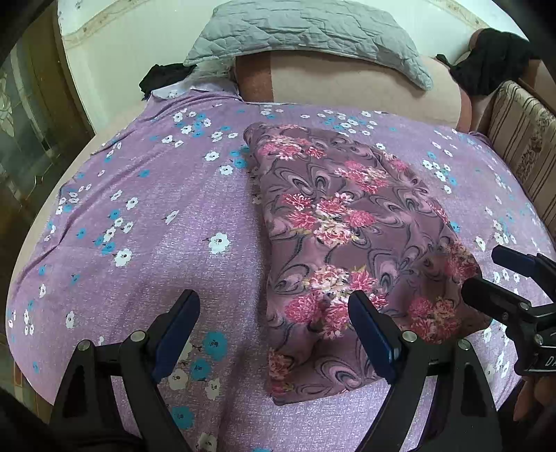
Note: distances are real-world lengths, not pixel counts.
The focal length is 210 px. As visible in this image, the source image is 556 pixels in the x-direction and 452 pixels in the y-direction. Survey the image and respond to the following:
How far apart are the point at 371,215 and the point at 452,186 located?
10.44 inches

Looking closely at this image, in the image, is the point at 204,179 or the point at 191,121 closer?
the point at 204,179

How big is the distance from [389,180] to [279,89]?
419mm

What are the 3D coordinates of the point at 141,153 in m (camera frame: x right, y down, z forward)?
(-0.262, -0.158, 0.347)

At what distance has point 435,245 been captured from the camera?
0.543 feet

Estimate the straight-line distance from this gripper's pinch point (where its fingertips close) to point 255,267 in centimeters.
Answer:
8.0

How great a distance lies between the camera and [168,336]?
0.072m

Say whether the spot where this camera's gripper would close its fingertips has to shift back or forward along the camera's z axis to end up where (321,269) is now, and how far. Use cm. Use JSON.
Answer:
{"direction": "forward", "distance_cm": 2.3}

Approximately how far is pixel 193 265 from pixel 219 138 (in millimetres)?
261

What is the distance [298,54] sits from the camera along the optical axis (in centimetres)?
39.9

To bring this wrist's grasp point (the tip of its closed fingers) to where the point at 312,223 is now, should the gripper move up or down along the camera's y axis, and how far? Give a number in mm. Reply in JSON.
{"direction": "up", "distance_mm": 43}

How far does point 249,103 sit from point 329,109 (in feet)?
0.693

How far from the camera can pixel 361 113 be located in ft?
1.442

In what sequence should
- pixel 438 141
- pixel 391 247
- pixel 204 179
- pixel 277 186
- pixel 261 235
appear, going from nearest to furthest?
pixel 391 247 → pixel 277 186 → pixel 261 235 → pixel 204 179 → pixel 438 141

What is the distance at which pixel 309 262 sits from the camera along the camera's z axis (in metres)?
0.155

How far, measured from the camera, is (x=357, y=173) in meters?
0.225

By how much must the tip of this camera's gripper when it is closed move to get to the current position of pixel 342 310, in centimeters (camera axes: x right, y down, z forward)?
(5.0, 2.1, 1.3)

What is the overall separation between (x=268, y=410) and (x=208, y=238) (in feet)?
0.601

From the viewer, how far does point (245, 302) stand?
0.187 meters

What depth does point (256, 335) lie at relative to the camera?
169 mm

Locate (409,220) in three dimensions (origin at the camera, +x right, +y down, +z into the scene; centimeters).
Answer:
(13.2, -1.3, 18.0)

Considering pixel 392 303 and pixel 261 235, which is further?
pixel 261 235

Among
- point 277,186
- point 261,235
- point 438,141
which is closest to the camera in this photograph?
point 277,186

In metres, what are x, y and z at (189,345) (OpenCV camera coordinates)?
(-0.074, 0.099, 0.161)

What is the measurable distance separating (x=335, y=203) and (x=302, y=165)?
54 millimetres

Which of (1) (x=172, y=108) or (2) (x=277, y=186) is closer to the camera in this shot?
(2) (x=277, y=186)

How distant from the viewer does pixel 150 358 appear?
0.196ft
